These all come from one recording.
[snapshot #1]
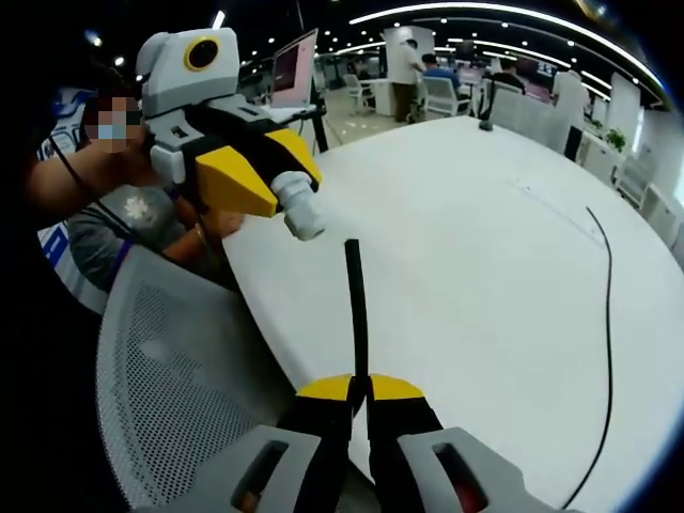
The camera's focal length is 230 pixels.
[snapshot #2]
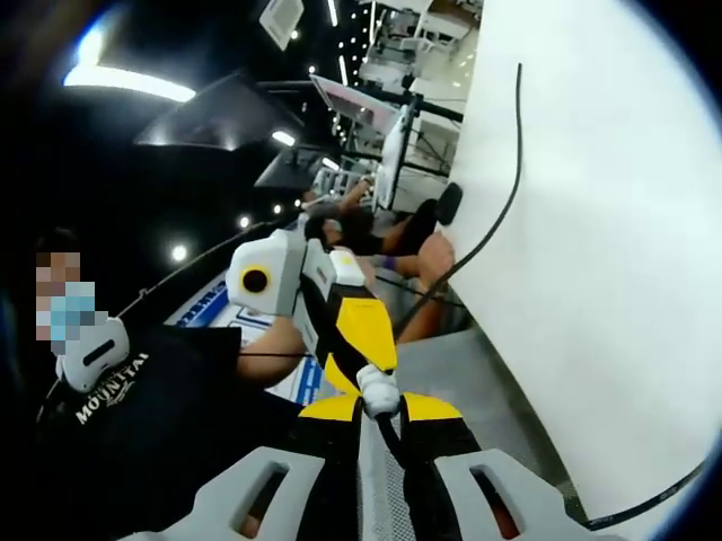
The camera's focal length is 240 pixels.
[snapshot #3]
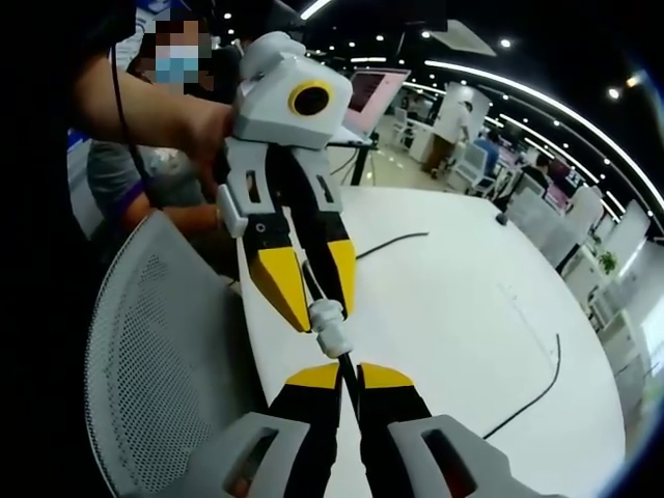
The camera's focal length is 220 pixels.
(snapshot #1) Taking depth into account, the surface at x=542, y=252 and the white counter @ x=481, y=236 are 11.7 cm apart.
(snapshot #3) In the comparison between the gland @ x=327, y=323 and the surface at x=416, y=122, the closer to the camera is the gland @ x=327, y=323.
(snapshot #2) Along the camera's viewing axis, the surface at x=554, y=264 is 19.4 cm out.
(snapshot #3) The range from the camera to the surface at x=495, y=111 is 366.9 cm.
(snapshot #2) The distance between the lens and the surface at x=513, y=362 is 22.8 cm.
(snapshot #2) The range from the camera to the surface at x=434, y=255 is 45.0 cm.
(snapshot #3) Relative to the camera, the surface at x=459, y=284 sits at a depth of 43.1 cm.
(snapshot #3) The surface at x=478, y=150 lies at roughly 209.3 cm from the camera.
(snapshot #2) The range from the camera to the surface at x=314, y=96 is 354.1 cm.
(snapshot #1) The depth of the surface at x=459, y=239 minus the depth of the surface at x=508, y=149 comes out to -25.2 cm.
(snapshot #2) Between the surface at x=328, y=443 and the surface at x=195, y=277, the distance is 278.7 cm.
